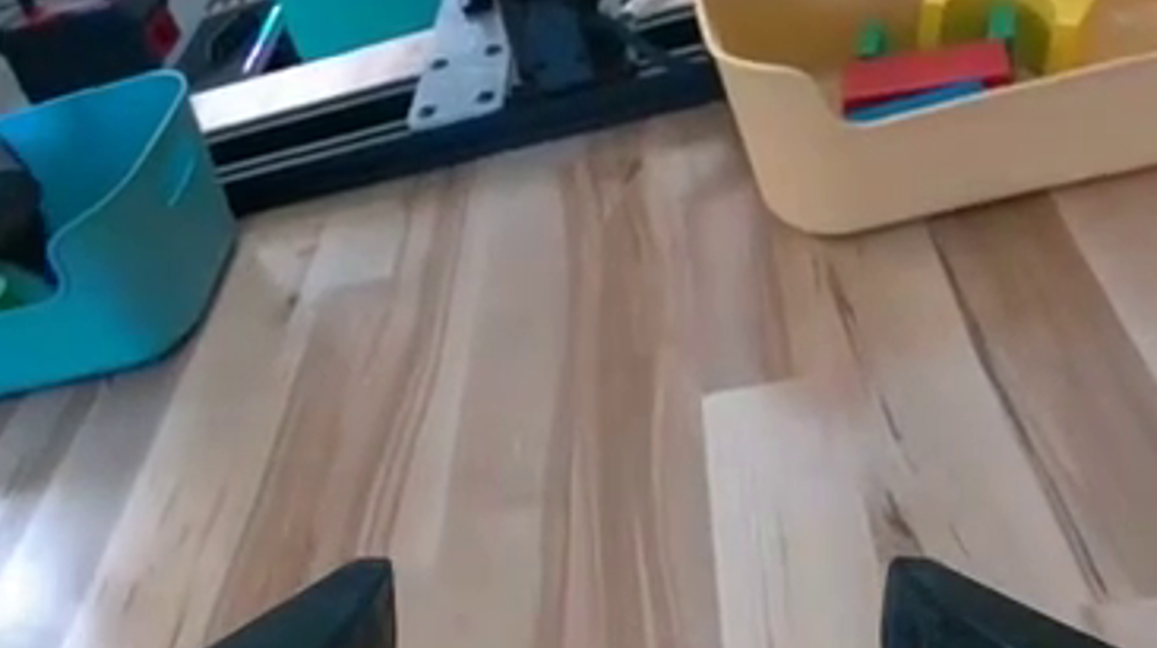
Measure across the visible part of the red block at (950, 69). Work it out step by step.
Real size ≈ 6.2 cm
Edges: (841, 86), (1010, 60)
Size in the image = √((1010 - 841)² + (86 - 60)²) = 171 px
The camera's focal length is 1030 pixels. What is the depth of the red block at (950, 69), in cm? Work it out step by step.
Distance from the camera = focal length · real size / size in the image = 1030 · 6.2 / 171 = 37.3 cm
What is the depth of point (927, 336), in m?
0.336
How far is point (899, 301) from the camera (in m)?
0.351
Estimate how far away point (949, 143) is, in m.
0.346
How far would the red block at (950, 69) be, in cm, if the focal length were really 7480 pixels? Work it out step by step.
Distance from the camera = focal length · real size / size in the image = 7480 · 6.2 / 171 = 271.2 cm
